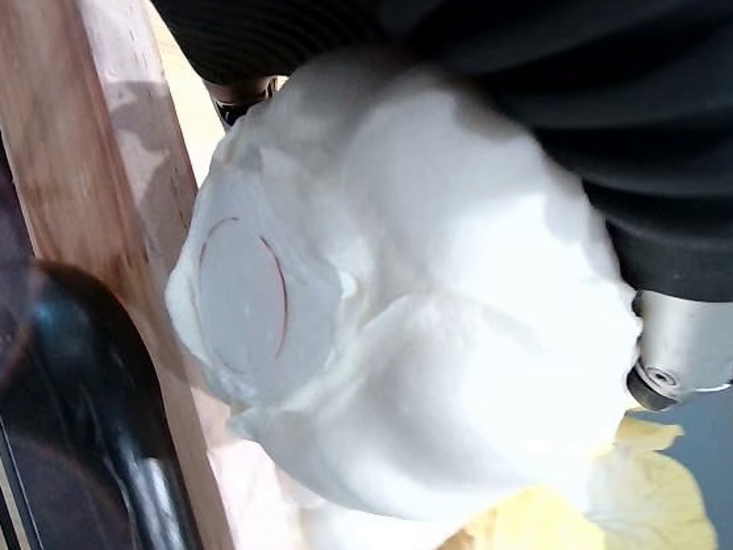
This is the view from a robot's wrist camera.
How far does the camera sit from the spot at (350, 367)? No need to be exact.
It's roughly 7 centimetres from the lens.
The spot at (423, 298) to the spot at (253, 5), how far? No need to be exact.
Looks like 6 centimetres.
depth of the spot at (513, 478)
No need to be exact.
That's 7 centimetres.
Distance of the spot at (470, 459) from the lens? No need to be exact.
Around 7 centimetres.
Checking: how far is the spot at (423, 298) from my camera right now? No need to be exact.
Roughly 6 centimetres from the viewpoint.
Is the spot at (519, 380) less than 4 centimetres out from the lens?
no
